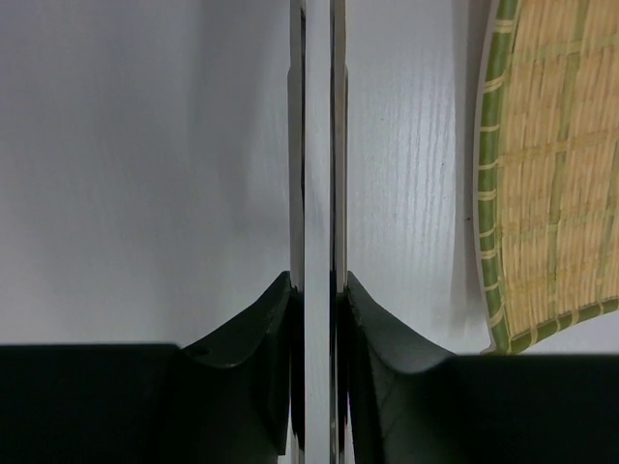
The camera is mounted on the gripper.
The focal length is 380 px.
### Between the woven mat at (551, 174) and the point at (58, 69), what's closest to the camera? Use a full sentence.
The woven mat at (551, 174) and the point at (58, 69) differ in depth, and the closer of them is the point at (58, 69).

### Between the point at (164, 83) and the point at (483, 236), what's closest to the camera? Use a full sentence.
The point at (164, 83) and the point at (483, 236) differ in depth, and the closer of them is the point at (164, 83).

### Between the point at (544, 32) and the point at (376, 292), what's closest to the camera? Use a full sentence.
The point at (544, 32) and the point at (376, 292) differ in depth, and the closer of them is the point at (544, 32).

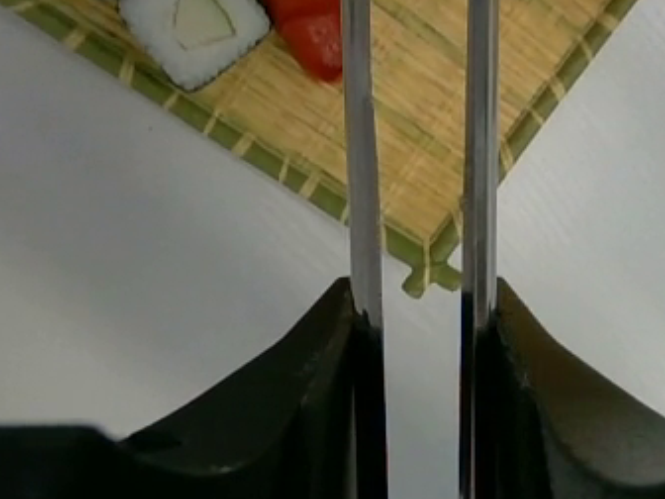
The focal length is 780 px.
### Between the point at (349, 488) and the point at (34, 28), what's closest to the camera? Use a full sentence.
The point at (349, 488) and the point at (34, 28) differ in depth, and the closer of them is the point at (349, 488).

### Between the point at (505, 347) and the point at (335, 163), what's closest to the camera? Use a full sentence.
The point at (505, 347) and the point at (335, 163) differ in depth, and the closer of them is the point at (505, 347).

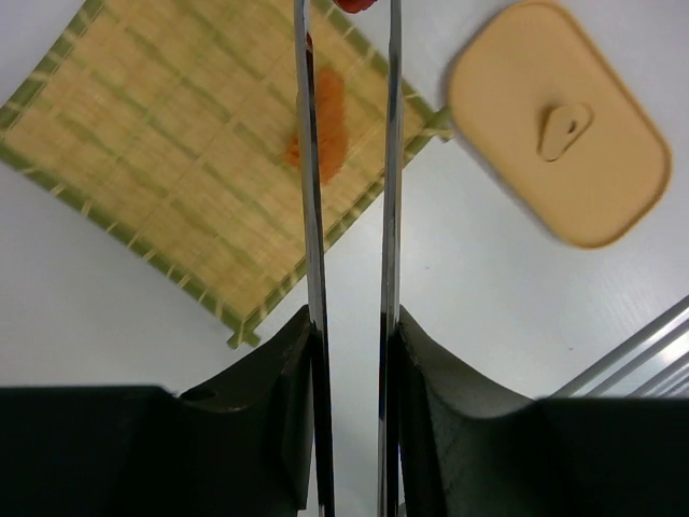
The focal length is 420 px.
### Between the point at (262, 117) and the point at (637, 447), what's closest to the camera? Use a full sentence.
The point at (262, 117) and the point at (637, 447) differ in depth, and the closer of them is the point at (637, 447).

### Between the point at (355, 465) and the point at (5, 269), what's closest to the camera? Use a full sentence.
The point at (355, 465) and the point at (5, 269) differ in depth, and the closer of them is the point at (5, 269).

